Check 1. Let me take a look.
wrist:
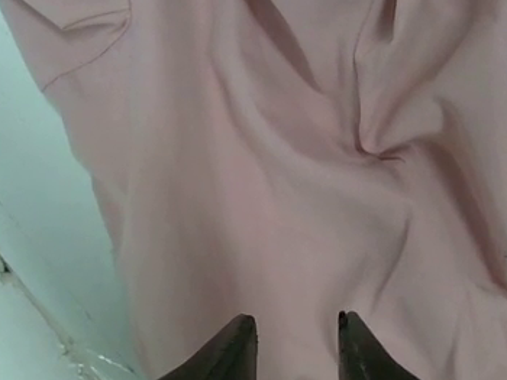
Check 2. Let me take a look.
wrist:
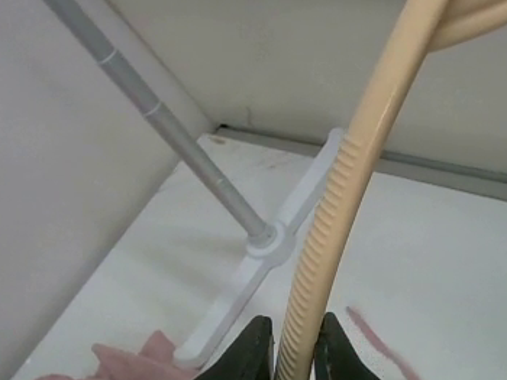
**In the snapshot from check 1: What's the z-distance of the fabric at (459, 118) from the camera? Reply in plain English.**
It's roughly 22.4 centimeters from the lens.

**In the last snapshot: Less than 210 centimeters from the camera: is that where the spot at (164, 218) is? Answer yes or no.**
Yes.

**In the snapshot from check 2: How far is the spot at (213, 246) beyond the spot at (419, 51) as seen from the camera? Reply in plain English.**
The spot at (213, 246) sits 69.5 centimeters further back.

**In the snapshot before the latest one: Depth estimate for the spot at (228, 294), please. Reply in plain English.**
Its depth is about 28.0 centimeters.

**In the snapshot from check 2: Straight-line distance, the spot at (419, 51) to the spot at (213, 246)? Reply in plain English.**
It's about 70.7 centimeters.

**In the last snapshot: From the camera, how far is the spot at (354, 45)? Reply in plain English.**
It's about 61.1 centimeters away.

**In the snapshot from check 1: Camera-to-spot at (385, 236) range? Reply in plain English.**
It's roughly 26.3 centimeters from the lens.

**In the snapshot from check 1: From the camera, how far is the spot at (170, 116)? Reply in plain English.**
It's roughly 27.8 centimeters from the lens.

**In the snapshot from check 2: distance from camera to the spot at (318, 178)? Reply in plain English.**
Around 73.9 centimeters.

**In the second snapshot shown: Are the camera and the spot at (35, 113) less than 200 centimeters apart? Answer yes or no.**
Yes.

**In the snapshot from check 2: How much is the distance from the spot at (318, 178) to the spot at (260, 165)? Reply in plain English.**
Best guess: 13.8 centimeters.

